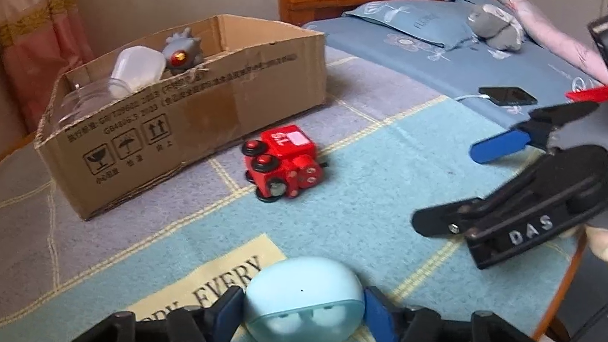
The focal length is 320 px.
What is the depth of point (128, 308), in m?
0.163
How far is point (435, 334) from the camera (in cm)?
8.1
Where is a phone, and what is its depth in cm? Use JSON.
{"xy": [500, 95], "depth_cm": 57.5}
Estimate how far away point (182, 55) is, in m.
0.300
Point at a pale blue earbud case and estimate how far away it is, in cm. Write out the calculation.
Pixel: (303, 303)
Endpoints: (245, 305), (363, 305)
Size in the image = 363 - 245 = 118 px
True size ~ 5.3 cm
Distance = focal length * true size / size in the image = 320 * 5.3 / 118 = 14.4 cm
